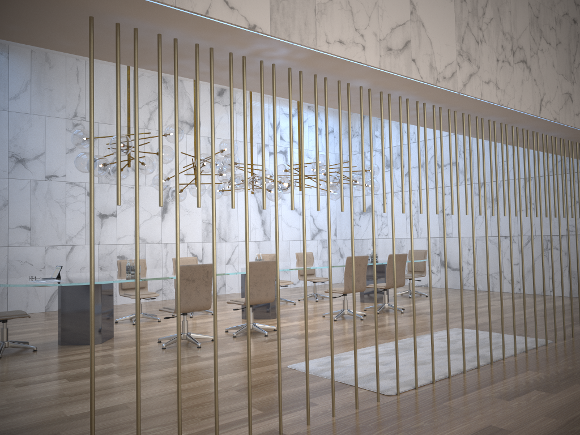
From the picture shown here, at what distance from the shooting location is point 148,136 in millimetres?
10983

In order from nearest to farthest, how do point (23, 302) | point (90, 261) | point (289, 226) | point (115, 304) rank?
point (90, 261) < point (23, 302) < point (115, 304) < point (289, 226)

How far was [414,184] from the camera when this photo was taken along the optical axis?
1314cm

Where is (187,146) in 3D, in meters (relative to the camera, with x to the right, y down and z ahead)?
(-2.37, -1.64, 11.56)

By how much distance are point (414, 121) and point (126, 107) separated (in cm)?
731

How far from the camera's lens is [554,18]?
221 inches

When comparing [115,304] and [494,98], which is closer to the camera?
[494,98]

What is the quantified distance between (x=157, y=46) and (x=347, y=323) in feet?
18.3

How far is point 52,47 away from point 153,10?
900mm

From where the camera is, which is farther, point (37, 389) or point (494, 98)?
point (494, 98)

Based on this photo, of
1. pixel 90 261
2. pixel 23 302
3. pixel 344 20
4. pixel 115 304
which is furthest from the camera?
pixel 115 304

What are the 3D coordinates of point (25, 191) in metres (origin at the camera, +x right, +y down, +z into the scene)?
(-4.95, -0.48, 9.39)

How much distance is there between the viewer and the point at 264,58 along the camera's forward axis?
3417 mm

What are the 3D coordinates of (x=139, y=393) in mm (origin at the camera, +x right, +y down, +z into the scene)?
(-807, 940, 2685)

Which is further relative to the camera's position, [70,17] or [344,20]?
[344,20]

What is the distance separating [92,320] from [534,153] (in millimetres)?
5105

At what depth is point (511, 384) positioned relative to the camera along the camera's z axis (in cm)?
427

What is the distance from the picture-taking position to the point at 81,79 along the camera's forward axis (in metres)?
10.1

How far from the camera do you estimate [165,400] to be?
402cm

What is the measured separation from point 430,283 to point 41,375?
3.79 m

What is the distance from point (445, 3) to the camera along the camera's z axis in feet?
13.9

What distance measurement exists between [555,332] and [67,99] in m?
9.30

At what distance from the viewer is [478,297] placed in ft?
34.0
